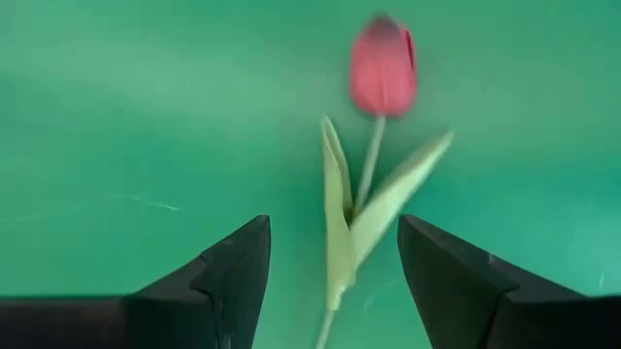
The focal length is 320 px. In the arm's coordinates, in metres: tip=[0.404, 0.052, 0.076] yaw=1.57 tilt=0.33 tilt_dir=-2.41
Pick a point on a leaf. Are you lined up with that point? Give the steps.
Leaf: at (402, 184)
Spot straight below the gripper: (356, 190)
Error right in the picture ≈ 0.024 m
Error up in the picture ≈ 0.005 m
Picture right, in the arm's axes = (cos(yaw), sin(yaw)) = (cos(1.57), sin(1.57)) = (0.001, 1.000)
Picture up, in the arm's axes = (-sin(yaw), cos(yaw)) = (-1.000, 0.001)
Move = error right × picture right + error up × picture up = 0.024 × (0.001, 1.000) + 0.005 × (-1.000, 0.001) = (-0.005, 0.024) m
Target = tip + move = (0.404, 0.052) + (-0.005, 0.024) = (0.399, 0.076) m
Length of the move = √((-0.005)² + 0.024²) = 0.025 m
Lined up (within 0.02 m)? 0.025 ≥ 0.02, so no
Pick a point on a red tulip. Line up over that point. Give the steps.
Red tulip: at (382, 86)
Spot straight below the gripper: (356, 190)
Error right in the picture ≈ 0.013 m
Error up in the picture ≈ 0.054 m
Picture right, in the arm's axes = (cos(yaw), sin(yaw)) = (cos(1.57), sin(1.57)) = (0.001, 1.000)
Picture up, in the arm's axes = (-sin(yaw), cos(yaw)) = (-1.000, 0.001)
Move = error right × picture right + error up × picture up = 0.013 × (0.001, 1.000) + 0.054 × (-1.000, 0.001) = (-0.054, 0.013) m
Target = tip + move = (0.404, 0.052) + (-0.054, 0.013) = (0.350, 0.065) m
Length of the move = √((-0.054)² + 0.013²) = 0.056 m
Lined up already (within 0.02 m)? 0.056 ≥ 0.02, so no
